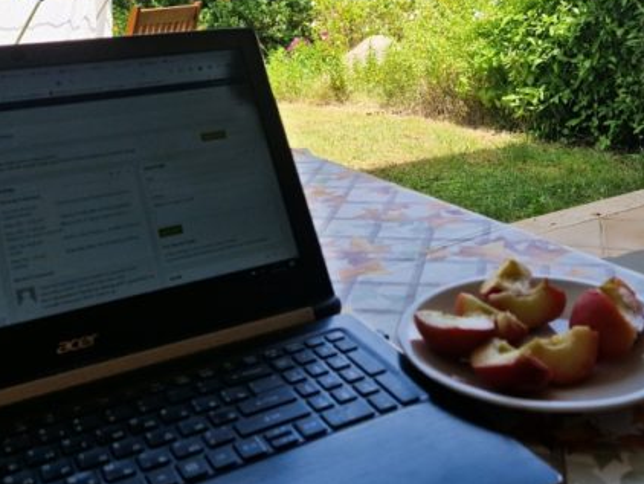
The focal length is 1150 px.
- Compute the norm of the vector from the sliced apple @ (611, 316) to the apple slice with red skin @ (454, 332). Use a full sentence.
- Going straight from the sliced apple @ (611, 316) to the apple slice with red skin @ (454, 332) covers 11.7 centimetres.
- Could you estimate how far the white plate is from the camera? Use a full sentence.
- The white plate is at a depth of 79.4 centimetres.
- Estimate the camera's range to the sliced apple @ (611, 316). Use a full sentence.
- The camera sees the sliced apple @ (611, 316) at a depth of 83.6 centimetres.
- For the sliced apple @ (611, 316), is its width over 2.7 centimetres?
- yes
